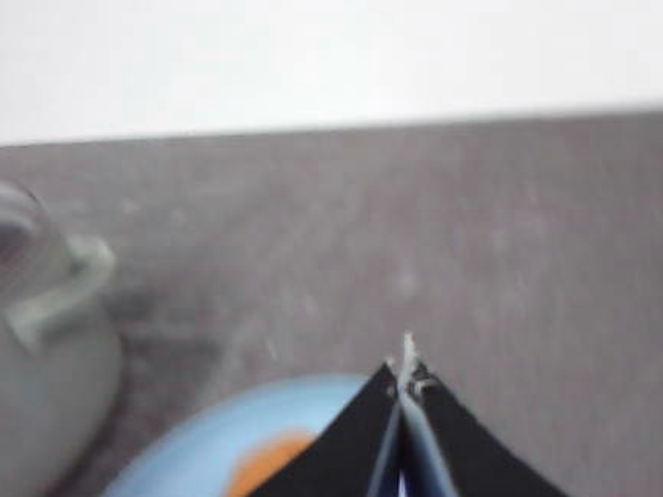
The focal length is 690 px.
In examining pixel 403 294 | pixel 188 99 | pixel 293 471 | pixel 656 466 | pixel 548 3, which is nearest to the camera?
pixel 293 471

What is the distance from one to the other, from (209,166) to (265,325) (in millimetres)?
335

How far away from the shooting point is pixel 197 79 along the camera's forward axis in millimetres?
874

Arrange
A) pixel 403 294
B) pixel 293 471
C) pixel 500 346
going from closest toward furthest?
pixel 293 471 < pixel 500 346 < pixel 403 294

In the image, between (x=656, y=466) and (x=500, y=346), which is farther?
(x=500, y=346)

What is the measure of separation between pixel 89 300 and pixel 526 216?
341 mm

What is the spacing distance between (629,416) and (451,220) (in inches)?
9.89

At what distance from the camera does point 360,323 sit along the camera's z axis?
1.584 feet

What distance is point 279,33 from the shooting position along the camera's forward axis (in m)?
0.800

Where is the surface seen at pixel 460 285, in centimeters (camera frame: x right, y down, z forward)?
(9.3, 2.7, 49.3)

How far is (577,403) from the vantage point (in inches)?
14.67

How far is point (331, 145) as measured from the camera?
2.562 ft

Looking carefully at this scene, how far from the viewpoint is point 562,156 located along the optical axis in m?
0.633

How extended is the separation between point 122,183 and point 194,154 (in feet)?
0.290

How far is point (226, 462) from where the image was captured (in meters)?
0.387

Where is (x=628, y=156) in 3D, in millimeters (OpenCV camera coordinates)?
(266, -83, 600)

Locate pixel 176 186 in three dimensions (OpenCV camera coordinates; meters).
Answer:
(-0.165, -0.066, 0.766)

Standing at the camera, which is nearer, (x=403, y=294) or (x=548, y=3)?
(x=403, y=294)

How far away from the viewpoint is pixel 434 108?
0.778 metres

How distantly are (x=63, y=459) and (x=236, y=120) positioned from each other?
22.40 inches

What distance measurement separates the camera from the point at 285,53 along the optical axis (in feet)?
2.661

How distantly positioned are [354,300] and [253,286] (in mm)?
93

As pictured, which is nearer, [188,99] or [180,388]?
[180,388]
